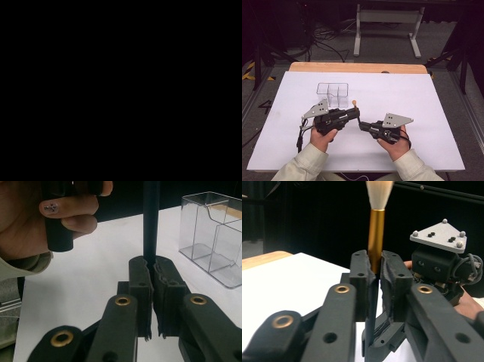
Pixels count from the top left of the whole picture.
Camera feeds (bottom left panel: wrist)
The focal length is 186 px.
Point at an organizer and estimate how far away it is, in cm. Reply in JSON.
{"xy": [228, 238], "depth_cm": 23.0}
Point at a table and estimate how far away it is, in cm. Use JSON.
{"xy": [93, 273], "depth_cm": 31.2}
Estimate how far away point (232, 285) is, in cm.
25.7
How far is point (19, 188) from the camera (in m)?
0.159
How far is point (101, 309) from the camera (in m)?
0.243
